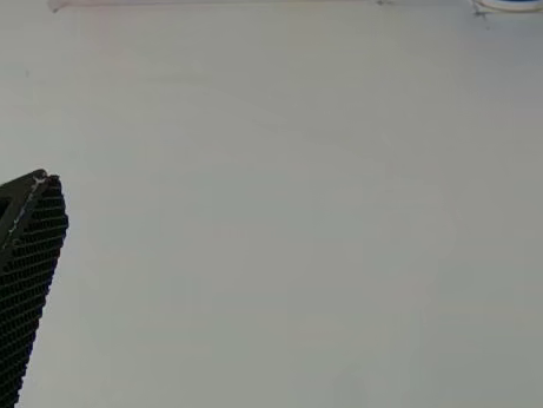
For this image, determine the depth of the spot at [457, 124]. Tell me briefly.
Answer: Around 410 millimeters.
From where this photo was taken, how far away is the spot at [100, 44]? Tell me briefly.
Answer: 504 millimeters, roughly.
The spot at [101, 140] or the spot at [198, 237], farther from camera? Answer in a sentence.
Answer: That's the spot at [101, 140].
what depth is the spot at [346, 357] at
Answer in a sentence.
Answer: It's roughly 283 millimeters from the lens.
How far from the camera would you say the spot at [247, 330] is? Tell me briefly.
Answer: 297 millimeters.
